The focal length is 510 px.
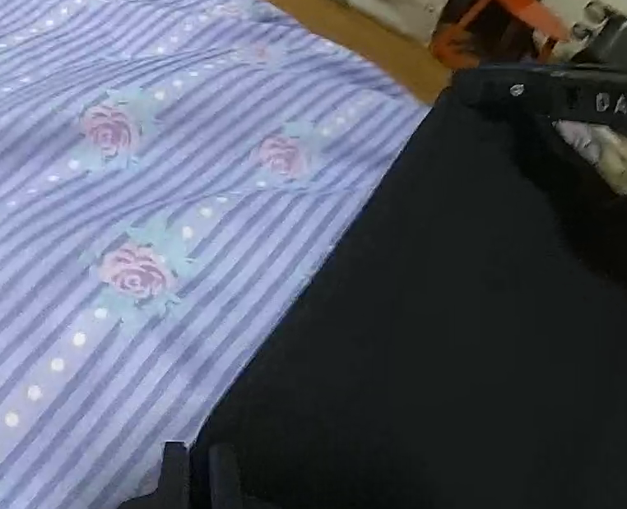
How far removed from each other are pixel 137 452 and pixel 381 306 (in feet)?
0.269

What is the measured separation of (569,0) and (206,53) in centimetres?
158.5

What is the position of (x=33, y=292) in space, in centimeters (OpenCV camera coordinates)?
(-7.4, 0.9, 12.1)

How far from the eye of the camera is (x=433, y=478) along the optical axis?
12.6 cm

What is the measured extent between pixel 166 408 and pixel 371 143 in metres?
0.138

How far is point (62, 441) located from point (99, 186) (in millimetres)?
79

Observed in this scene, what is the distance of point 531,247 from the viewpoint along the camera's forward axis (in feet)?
0.633

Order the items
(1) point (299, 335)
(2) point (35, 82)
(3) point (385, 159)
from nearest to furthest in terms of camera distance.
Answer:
1. (1) point (299, 335)
2. (2) point (35, 82)
3. (3) point (385, 159)

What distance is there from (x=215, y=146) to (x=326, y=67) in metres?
0.090

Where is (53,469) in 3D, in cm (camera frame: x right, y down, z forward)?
(-6.0, 5.0, 9.9)

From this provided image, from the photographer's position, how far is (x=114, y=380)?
0.117 m

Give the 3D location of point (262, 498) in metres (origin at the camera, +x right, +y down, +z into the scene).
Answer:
(-0.010, 0.058, 0.111)

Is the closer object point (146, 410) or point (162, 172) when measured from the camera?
point (146, 410)

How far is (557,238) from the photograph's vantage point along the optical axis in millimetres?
204

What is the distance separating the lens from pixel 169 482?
9.0cm

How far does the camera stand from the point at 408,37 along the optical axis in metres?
1.276

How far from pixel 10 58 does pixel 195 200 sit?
0.335 feet

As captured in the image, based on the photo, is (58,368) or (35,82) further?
(35,82)

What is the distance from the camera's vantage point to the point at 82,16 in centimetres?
19.2

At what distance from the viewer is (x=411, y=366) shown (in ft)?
0.471

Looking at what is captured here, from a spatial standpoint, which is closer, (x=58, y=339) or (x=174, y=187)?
(x=58, y=339)

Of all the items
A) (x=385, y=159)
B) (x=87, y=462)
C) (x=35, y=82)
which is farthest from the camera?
(x=385, y=159)

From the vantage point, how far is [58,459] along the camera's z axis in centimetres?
10.1
